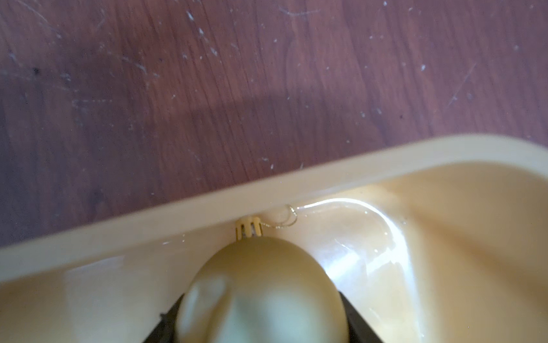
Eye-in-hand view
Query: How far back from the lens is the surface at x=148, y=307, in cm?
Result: 9.9 cm.
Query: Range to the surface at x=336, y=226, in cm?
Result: 11.0 cm.
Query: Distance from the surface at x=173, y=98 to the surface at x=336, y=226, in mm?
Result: 98 mm.
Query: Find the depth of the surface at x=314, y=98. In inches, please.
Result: 4.4 in.
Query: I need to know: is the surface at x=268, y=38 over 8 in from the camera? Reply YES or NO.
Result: NO.
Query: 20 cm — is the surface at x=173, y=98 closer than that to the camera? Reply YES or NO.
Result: YES.
